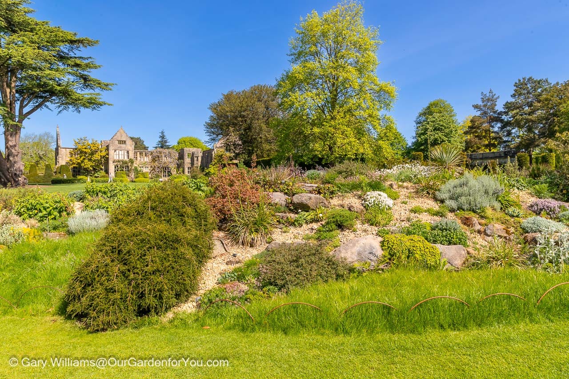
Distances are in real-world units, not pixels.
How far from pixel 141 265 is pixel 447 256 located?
4744mm

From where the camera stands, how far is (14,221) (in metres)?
7.23

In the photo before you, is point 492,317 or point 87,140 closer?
point 492,317

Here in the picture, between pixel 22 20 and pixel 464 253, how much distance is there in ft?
87.7

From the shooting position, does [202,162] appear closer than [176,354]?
No

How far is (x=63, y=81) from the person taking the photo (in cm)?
1966

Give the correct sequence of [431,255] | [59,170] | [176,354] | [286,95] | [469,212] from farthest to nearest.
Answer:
[59,170] → [286,95] → [469,212] → [431,255] → [176,354]

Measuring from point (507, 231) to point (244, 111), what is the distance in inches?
937

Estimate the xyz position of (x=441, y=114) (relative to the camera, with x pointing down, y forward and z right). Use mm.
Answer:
(-7463, 28719, 15703)

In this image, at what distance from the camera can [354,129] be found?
14812 mm

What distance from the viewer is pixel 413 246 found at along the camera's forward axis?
4.76 meters

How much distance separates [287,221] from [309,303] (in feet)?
11.0

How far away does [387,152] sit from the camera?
14867mm

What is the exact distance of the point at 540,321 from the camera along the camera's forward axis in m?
3.32

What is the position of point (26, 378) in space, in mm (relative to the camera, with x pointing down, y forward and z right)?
(1833, 2789, -2504)

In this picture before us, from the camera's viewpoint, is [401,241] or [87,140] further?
[87,140]

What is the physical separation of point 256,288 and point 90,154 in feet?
135

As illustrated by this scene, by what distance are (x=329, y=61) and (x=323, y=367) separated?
1508cm

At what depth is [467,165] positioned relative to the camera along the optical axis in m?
18.7

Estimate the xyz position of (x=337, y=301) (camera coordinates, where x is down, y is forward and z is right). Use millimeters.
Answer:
(1418, 3623, 664)

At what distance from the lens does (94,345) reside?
3270 mm

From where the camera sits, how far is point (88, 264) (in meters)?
3.73

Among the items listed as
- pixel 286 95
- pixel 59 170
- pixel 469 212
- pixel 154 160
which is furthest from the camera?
pixel 59 170
